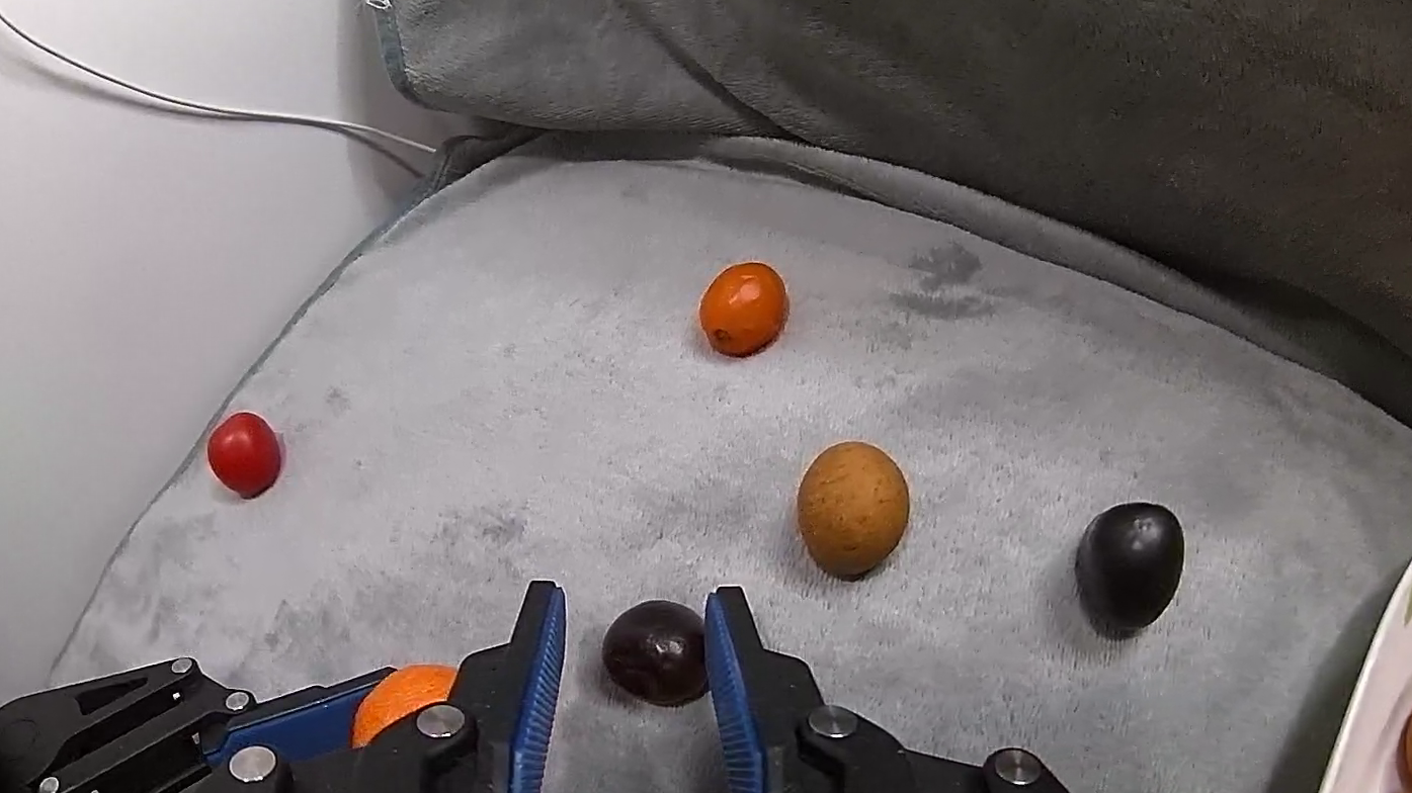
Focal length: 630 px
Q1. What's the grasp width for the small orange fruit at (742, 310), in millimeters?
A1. about 27 mm

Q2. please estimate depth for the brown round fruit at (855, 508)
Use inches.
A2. about 4.7 in

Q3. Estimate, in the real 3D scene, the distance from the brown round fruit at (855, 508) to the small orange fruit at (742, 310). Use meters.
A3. about 0.072 m

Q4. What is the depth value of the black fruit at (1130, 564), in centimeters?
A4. about 8.8 cm

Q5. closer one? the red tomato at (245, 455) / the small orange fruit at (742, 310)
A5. the small orange fruit

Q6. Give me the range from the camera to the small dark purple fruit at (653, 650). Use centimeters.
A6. about 12.4 cm

